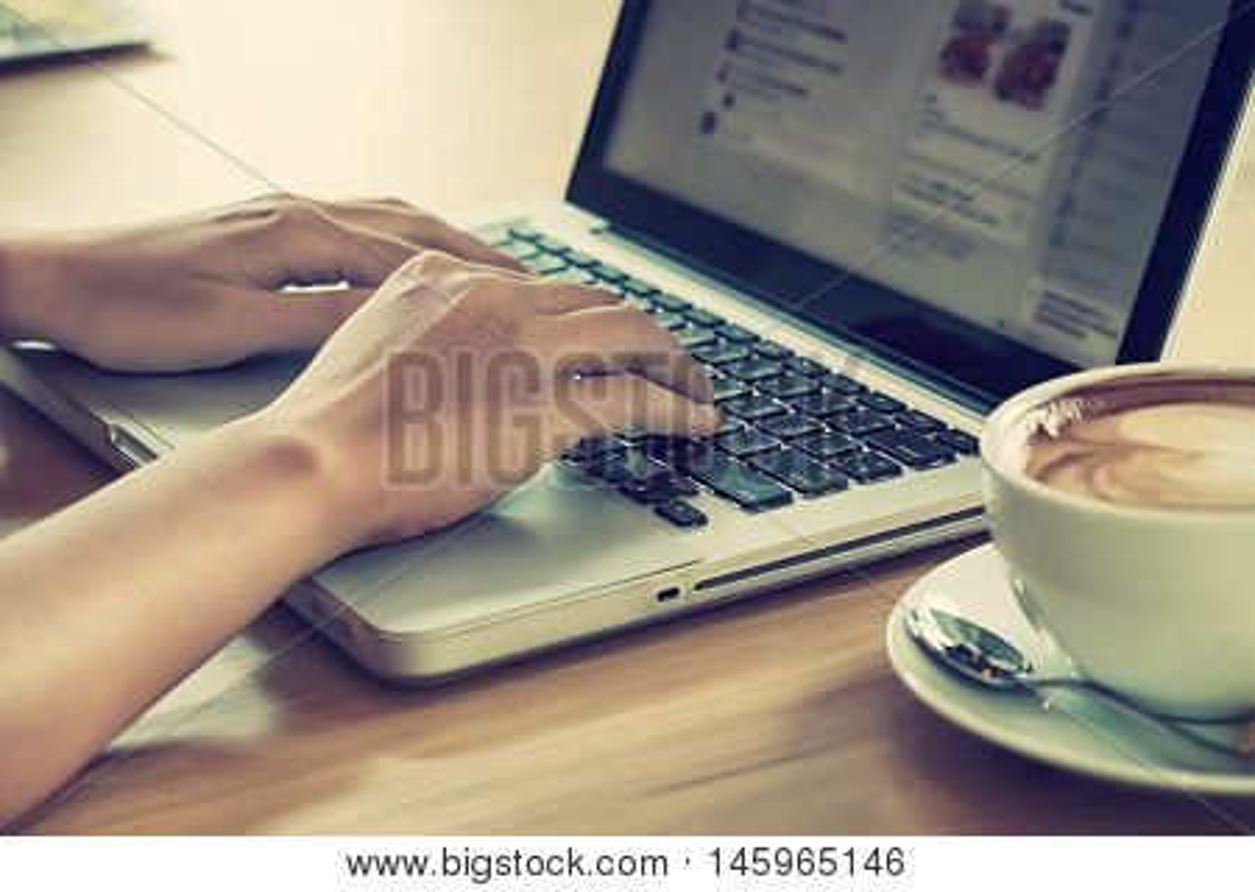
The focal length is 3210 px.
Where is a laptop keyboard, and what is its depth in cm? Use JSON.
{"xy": [757, 405], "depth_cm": 121.1}
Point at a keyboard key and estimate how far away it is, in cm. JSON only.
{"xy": [734, 480], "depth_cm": 113.5}
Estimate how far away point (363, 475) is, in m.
1.088
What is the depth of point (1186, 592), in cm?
95.0
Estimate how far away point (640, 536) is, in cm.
109.3
